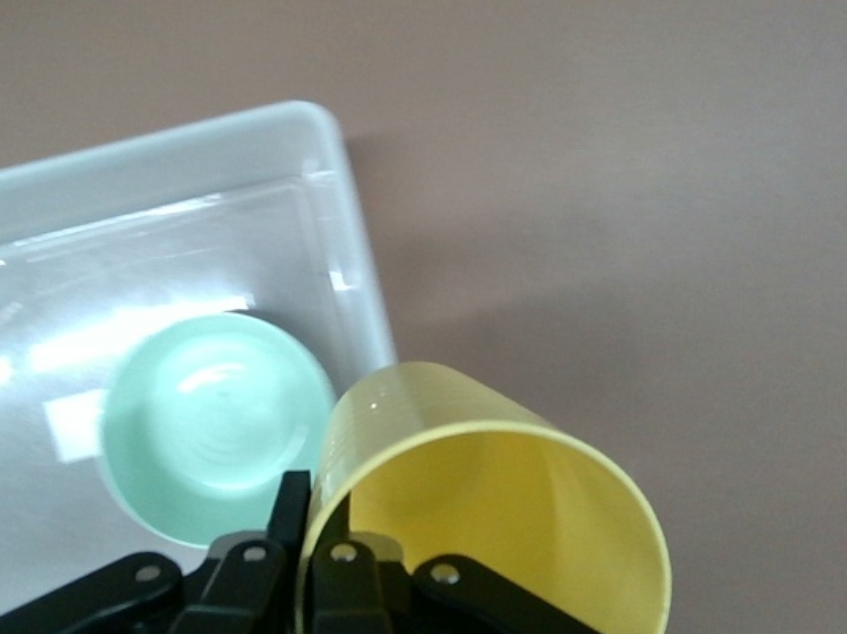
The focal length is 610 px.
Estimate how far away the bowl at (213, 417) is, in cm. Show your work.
Real size ≈ 12.5 cm
Opposite edges: (132, 514), (288, 334)
Size in the image = √((288 − 132)² + (514 − 334)²) = 238 px
Depth = focal length × real size / size in the image = 610 × 12.5 / 238 = 32.0 cm
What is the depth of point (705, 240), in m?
0.374
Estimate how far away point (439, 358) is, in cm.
36.2
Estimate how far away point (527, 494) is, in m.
0.177
